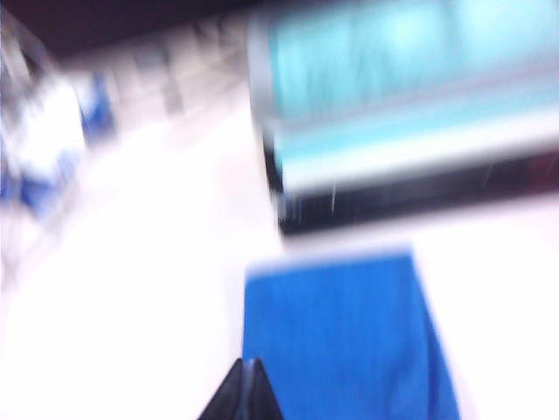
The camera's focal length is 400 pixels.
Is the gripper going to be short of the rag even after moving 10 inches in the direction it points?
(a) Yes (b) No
b
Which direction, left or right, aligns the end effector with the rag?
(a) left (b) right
b
